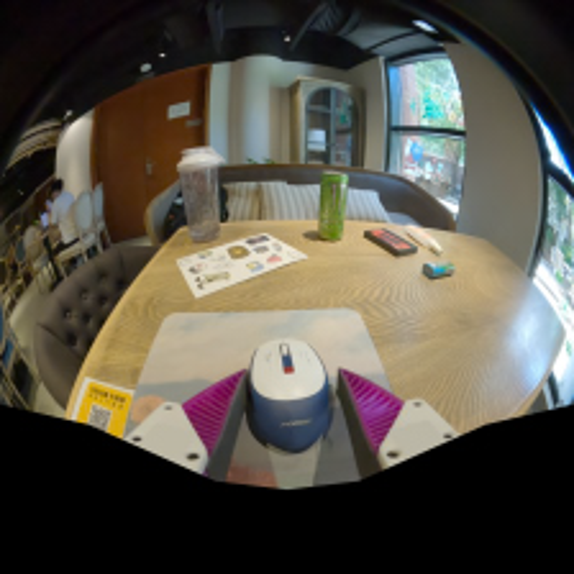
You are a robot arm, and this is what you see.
What's the distance to the spot at [244, 465] from the camera position, in centimetres? Return JSON. -> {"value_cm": 13.0}
What distance separates the spot at [331, 260] from the camera, in centimetres? Return JSON. -> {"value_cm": 41.1}
The spot at [454, 380] vs the spot at [393, 275]: is the first one nearer the camera? Return JSON. -> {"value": true}
Which one is more in the foreground, the spot at [360, 406] or the spot at [324, 239]? Return JSON. -> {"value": "spot at [360, 406]"}
Give me the depth of the spot at [247, 183]. Report lengths in centimetres. Return JSON. -> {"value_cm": 134.0}
What's the length of the vector from the spot at [393, 275] to the spot at [331, 260], in centimetres? Return JSON. -> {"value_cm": 11.8}
